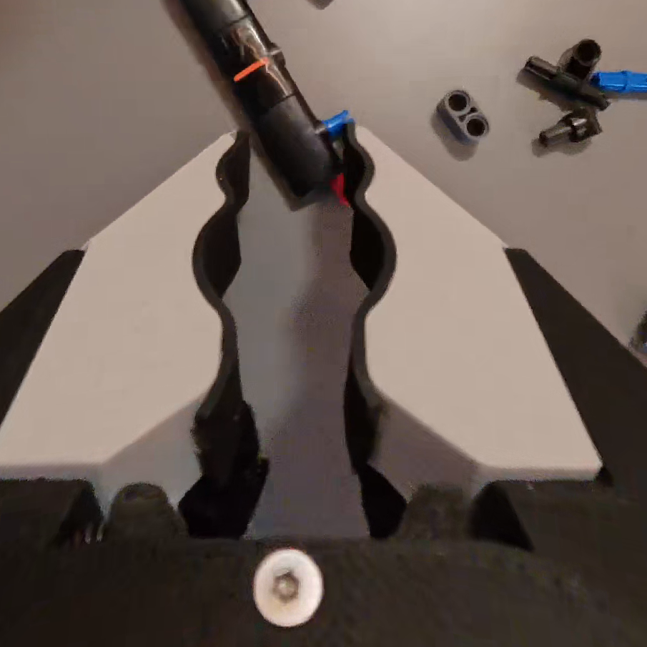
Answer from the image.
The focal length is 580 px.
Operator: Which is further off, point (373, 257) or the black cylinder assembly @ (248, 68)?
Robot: black cylinder assembly @ (248, 68)
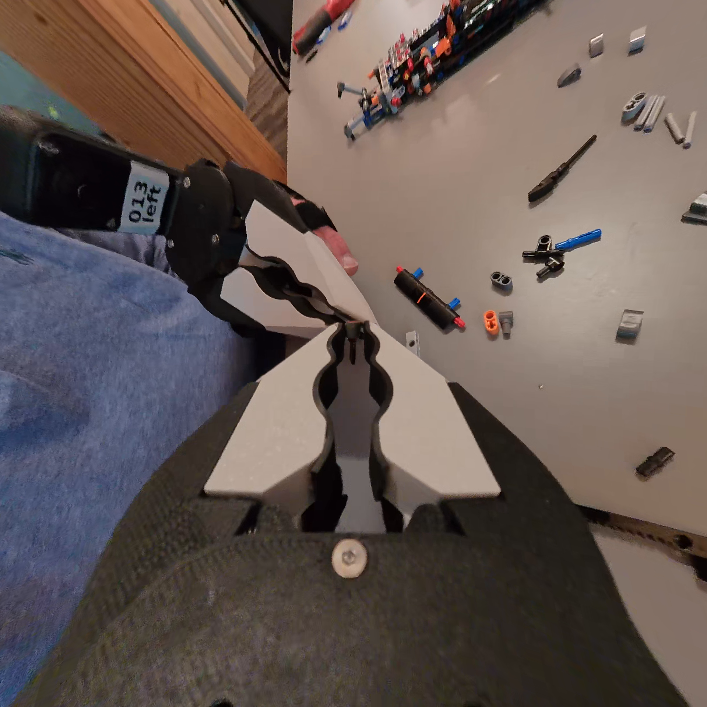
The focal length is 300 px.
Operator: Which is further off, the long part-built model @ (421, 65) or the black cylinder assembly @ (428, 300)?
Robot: long part-built model
